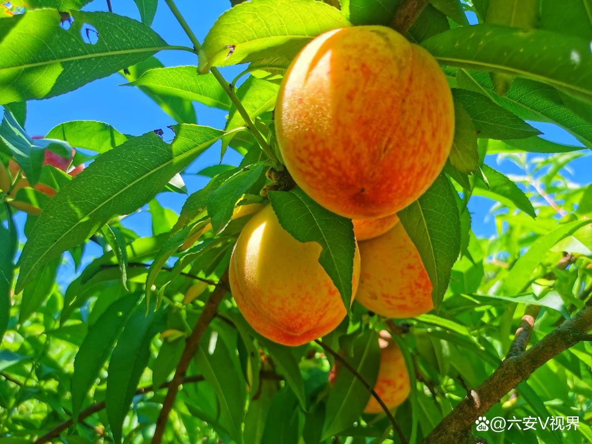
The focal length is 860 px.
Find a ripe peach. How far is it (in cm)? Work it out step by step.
Location: (363, 120)
Opposite edges: (358, 26), (369, 218)
Apparent span = √((369 - 358)² + (218 - 26)²) = 192 px
Actual span ≈ 7.0 cm
Distance from the camera = focal length · actual span / apparent span = 860 · 7.0 / 192 = 31.4 cm
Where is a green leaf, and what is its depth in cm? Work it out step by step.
Location: (111, 192)
Opposite edges: (16, 284), (210, 127)
Apparent span = √((210 - 16)² + (284 - 127)²) = 250 px
Actual span ≈ 11.0 cm
Distance from the camera = focal length · actual span / apparent span = 860 · 11.0 / 250 = 37.8 cm
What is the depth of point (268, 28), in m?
0.332
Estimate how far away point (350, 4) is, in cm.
33.4
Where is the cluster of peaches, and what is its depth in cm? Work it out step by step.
Location: (359, 177)
Opposite edges: (365, 410), (380, 26)
Apparent span = √((380 - 365)² + (410 - 26)²) = 384 px
Actual span ≈ 14.4 cm
Distance from the camera = focal length · actual span / apparent span = 860 · 14.4 / 384 = 32.2 cm
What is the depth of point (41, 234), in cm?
36.1
